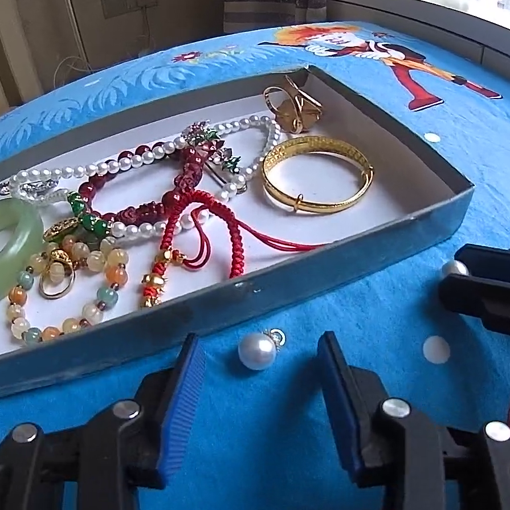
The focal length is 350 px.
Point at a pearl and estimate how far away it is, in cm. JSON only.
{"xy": [257, 351], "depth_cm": 12.2}
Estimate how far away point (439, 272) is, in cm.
15.0
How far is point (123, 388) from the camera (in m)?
0.124
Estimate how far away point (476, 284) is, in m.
0.118
